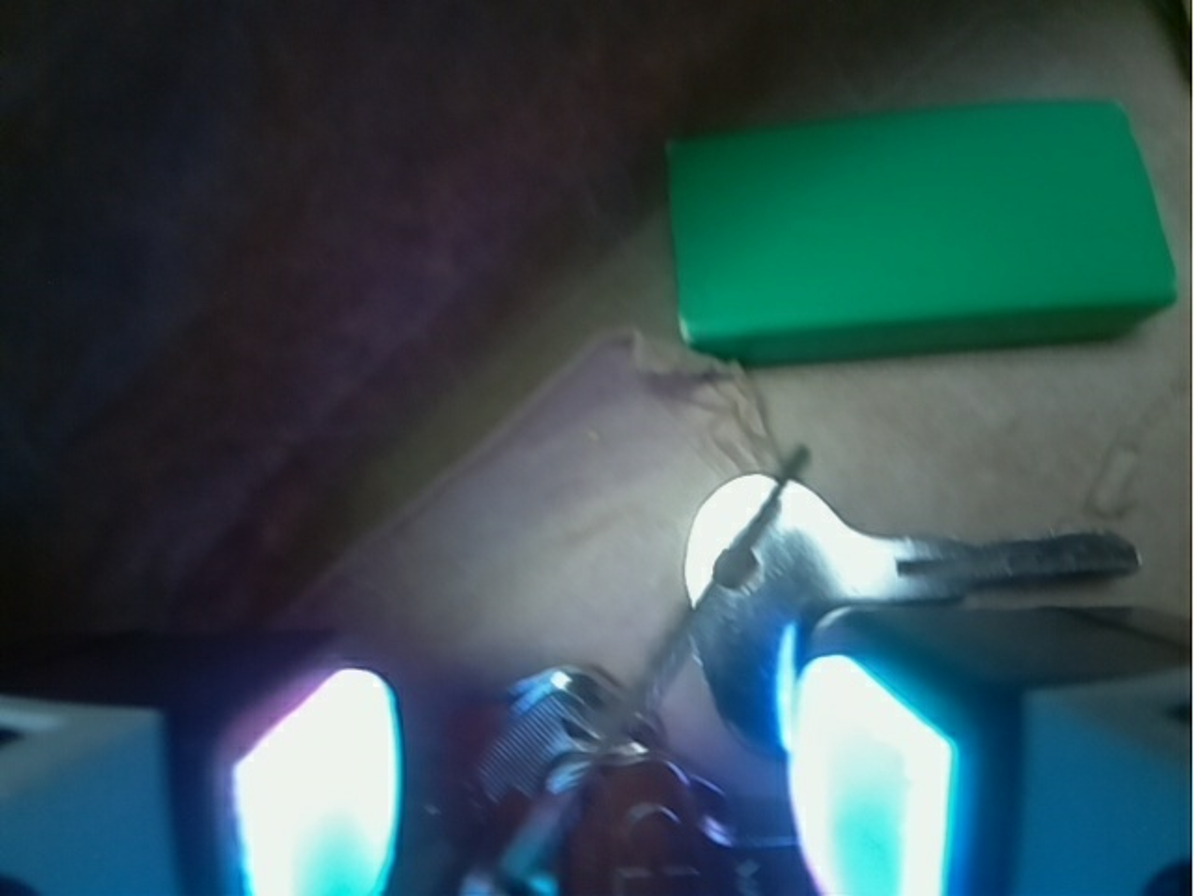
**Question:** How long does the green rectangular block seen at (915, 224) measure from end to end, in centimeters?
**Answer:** 6.0

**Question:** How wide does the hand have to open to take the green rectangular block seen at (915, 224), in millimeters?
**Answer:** 31

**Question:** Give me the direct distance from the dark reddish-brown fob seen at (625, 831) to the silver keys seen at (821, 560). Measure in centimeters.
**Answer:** 4.1

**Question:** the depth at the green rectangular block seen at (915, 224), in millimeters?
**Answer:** 73

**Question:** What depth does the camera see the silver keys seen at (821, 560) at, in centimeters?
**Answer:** 7.6

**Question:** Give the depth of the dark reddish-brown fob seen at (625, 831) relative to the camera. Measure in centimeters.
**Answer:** 7.2

